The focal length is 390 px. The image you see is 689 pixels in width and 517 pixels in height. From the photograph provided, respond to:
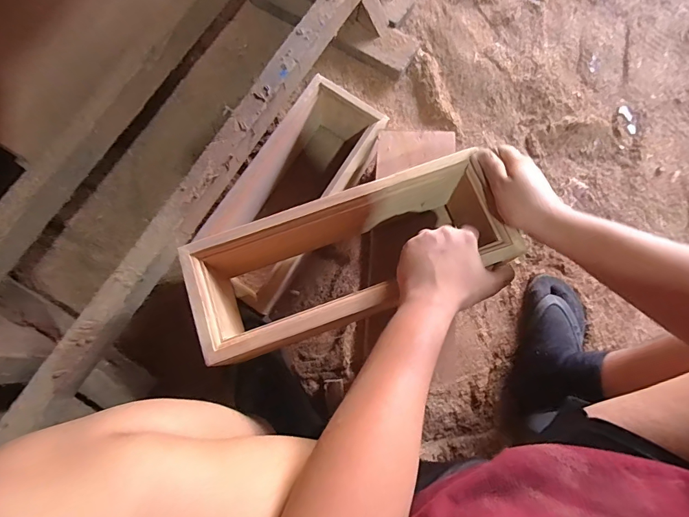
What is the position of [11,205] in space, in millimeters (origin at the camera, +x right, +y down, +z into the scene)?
(-430, -69, 500)

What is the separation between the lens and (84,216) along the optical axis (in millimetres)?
686

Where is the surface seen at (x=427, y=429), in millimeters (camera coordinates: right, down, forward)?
(143, 294, 676)

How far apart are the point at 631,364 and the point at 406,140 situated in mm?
456

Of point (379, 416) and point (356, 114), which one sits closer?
point (379, 416)

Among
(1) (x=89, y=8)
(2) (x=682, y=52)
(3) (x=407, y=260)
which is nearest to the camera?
(3) (x=407, y=260)

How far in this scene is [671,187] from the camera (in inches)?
32.08

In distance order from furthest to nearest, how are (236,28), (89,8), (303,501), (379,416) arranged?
(236,28)
(89,8)
(379,416)
(303,501)

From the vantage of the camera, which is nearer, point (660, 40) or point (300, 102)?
point (300, 102)

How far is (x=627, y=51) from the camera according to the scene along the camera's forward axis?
881mm

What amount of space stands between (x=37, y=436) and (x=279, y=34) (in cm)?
80.7

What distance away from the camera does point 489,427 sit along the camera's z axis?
683mm

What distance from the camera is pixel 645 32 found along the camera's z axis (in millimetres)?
895

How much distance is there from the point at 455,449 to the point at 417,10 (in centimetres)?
88.8

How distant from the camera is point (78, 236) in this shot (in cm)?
68.5

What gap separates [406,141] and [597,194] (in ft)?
1.454

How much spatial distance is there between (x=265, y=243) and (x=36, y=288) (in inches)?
17.45

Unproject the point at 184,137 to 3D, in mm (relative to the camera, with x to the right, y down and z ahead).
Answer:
(-318, -239, 771)

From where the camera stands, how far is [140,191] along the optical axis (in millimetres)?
745

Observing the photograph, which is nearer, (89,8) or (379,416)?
(379,416)

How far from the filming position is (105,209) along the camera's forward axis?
27.92 inches

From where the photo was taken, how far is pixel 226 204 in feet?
2.027

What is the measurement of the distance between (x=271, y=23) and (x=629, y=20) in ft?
2.649
